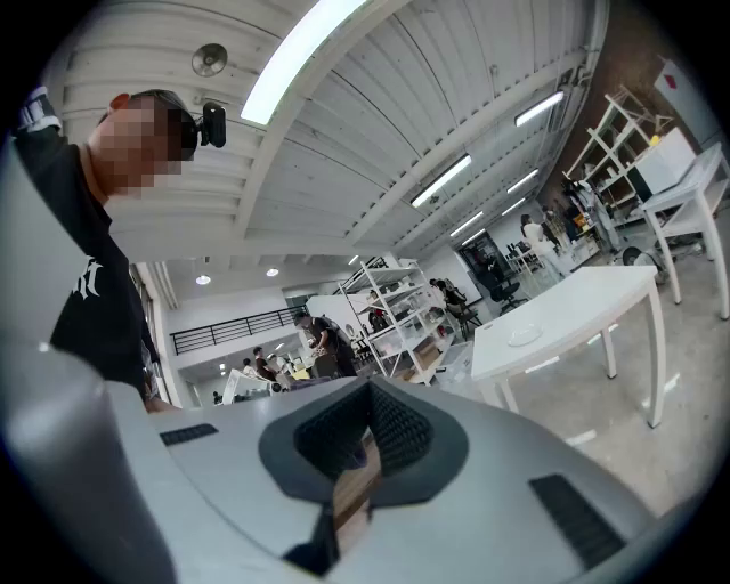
From this vantage point, how far off is the plate near (524, 335) in metres? No need to be exact. Just the number. 0.6
From this vantage point, how far off is pixel (404, 227) in metres? No need to be exact. Just the number. 4.4
From this vantage point, how far off is pixel (339, 357) in metres? No need to be exact. Just the number. 3.2
From this vantage point, how far off is pixel (463, 209) in metres? No need to be exact. Just the number. 4.9
From this vantage point, how far off is pixel (298, 201) in metres? No need to be exact. Just the number. 2.1
From this vantage point, how far off is pixel (253, 169) in metres? No need to be exact. Just the number. 1.3
What's the depth to pixel (467, 332) in metres? No need to be exact. Just the number. 3.8
depth of pixel (445, 209)
(Unit: metres) No need to be exact. Just the number. 4.2
